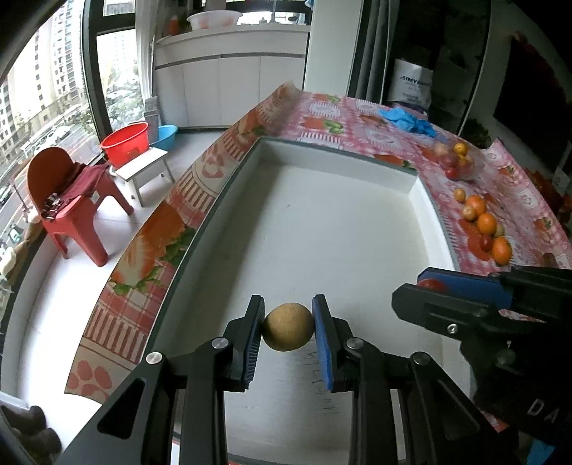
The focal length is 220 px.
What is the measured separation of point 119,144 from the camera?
877mm

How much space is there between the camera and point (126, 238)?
2.823ft

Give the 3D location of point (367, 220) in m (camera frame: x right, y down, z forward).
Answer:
(0.082, -0.025, 0.217)

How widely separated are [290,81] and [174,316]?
655mm

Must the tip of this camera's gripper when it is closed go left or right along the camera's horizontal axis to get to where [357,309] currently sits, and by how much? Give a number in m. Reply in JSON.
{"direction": "right", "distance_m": 0.052}

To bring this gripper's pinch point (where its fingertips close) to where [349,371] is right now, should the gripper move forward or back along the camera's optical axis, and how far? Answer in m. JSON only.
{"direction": "back", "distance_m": 0.063}

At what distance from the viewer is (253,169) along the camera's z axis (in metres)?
0.25

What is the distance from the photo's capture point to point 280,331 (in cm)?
10.0

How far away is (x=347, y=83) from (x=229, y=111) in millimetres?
847

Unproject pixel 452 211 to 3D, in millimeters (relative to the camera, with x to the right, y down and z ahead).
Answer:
(241, -48, 255)

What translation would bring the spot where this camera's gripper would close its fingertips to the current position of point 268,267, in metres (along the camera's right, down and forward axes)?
(-0.015, -0.017, 0.041)

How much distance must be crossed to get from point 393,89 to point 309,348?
1.52m

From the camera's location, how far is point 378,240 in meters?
0.20

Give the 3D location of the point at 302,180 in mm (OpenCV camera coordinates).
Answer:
(16, -75, 249)

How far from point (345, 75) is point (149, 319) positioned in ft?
4.69

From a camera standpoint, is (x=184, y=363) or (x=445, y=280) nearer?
(x=184, y=363)

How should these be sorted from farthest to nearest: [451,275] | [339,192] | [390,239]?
[339,192] > [390,239] > [451,275]

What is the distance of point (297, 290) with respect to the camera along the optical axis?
6.33 inches

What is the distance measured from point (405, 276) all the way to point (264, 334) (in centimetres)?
13.8

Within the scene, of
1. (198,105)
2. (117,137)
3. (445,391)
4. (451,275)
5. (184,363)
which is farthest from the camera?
(198,105)

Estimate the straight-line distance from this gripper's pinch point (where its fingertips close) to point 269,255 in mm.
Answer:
57

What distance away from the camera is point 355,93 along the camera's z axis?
1076mm

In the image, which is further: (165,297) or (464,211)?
(464,211)

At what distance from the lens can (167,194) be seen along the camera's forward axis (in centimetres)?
16.4

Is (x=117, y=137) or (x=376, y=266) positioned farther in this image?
(x=117, y=137)

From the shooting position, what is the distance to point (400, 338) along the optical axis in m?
0.14

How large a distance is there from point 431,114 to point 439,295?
6.584 feet
